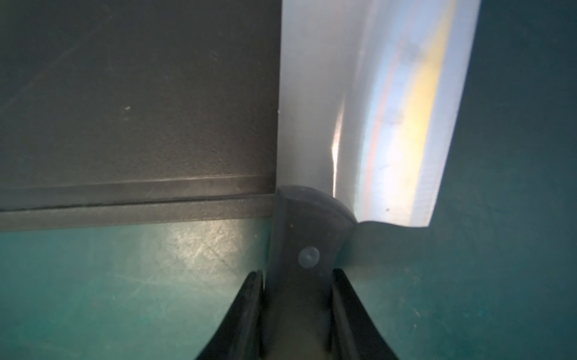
point x=463, y=331 compared to point x=477, y=100, nearer: point x=477, y=100
nearest pick (point x=135, y=75, point x=182, y=312): point x=135, y=75
point x=182, y=312 → point x=135, y=75 length (inches): 4.5
